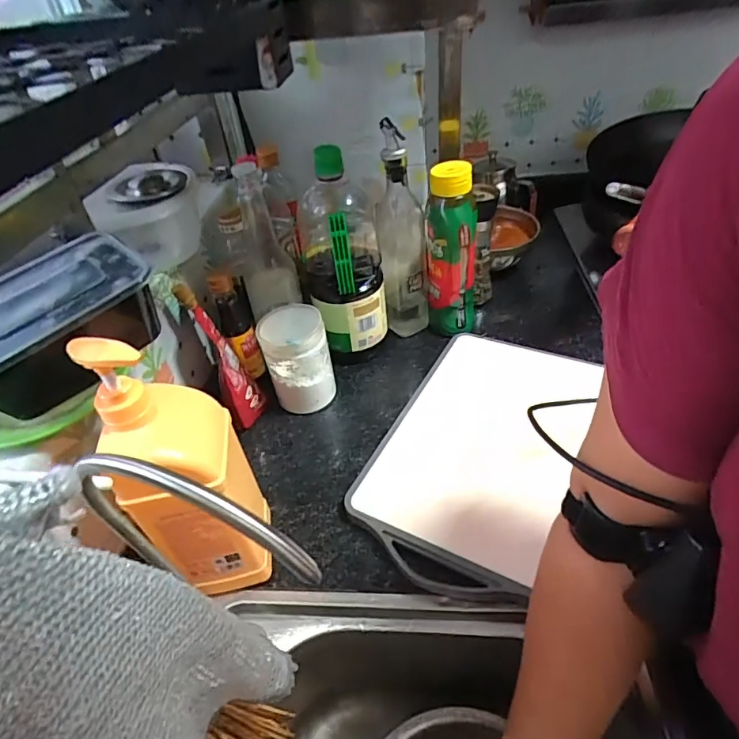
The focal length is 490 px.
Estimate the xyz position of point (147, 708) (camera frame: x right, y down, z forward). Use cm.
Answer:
(-7.0, 10.8, 15.6)

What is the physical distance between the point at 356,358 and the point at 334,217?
0.717 feet

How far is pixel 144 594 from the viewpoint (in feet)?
0.502

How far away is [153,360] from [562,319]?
0.584 metres

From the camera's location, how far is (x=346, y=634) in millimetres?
468

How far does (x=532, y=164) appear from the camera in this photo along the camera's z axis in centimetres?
105.0

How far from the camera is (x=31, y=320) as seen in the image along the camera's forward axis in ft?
1.210

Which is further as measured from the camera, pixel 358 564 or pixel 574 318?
pixel 574 318

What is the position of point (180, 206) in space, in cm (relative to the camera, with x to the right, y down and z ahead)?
(-20.3, -17.5, 52.7)

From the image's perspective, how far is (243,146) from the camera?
79.8cm

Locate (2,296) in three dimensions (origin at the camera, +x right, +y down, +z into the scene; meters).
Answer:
(-0.295, -0.059, 0.395)

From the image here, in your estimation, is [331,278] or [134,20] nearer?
[134,20]

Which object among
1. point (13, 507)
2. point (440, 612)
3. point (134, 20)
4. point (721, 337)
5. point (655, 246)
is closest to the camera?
point (13, 507)

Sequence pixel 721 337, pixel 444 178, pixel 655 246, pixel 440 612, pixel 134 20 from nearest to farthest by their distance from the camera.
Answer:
pixel 721 337 → pixel 655 246 → pixel 134 20 → pixel 440 612 → pixel 444 178

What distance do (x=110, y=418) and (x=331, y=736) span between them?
441 mm

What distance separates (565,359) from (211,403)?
18.29 inches

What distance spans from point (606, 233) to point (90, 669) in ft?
2.765

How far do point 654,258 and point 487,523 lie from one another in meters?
0.345

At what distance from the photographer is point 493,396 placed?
703 millimetres

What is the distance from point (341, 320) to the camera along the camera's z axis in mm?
676

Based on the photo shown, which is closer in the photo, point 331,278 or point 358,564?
point 358,564

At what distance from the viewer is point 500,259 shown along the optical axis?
803mm

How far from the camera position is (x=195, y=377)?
0.638 metres
